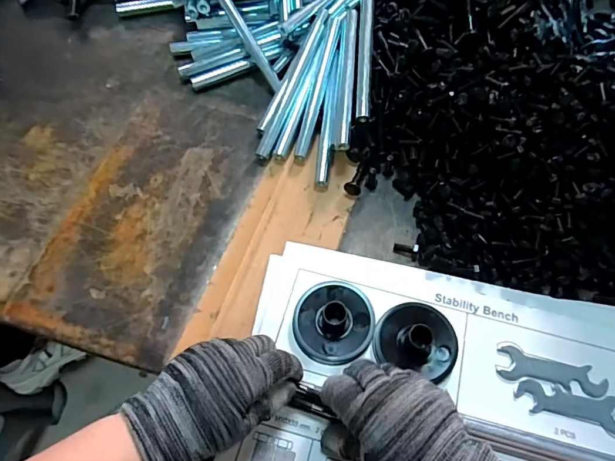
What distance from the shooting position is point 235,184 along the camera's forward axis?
0.463 metres

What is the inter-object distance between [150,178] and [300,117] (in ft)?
0.582

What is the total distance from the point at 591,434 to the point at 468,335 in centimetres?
12.1

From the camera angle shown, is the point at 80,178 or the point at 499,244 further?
the point at 80,178

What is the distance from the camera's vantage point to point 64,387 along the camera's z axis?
1.084 meters

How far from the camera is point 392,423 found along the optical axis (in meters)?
0.261

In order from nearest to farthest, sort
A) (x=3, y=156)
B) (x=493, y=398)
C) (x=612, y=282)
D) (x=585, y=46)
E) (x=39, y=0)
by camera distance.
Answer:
(x=493, y=398) < (x=612, y=282) < (x=585, y=46) < (x=3, y=156) < (x=39, y=0)

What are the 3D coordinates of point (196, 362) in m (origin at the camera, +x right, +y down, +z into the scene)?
(-0.077, 0.093, 0.298)

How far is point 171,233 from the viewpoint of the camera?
437 millimetres

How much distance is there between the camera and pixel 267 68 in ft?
1.691

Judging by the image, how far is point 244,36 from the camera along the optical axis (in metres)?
0.522

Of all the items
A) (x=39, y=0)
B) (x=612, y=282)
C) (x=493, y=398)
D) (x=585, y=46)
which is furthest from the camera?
(x=39, y=0)

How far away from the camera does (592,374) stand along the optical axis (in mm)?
346

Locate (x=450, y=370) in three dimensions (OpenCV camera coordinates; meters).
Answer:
(0.124, 0.121, 0.350)

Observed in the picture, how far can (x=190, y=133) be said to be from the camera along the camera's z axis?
497 mm

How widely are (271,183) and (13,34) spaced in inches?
17.44

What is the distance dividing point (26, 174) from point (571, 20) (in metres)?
0.620

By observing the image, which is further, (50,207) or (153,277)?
(50,207)

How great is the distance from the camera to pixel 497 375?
13.76 inches

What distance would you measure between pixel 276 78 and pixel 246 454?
40.4 cm

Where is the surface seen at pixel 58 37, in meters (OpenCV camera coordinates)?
(-0.334, -0.260, 0.596)

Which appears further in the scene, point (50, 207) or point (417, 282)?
point (50, 207)

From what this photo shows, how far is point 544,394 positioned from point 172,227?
38.0cm
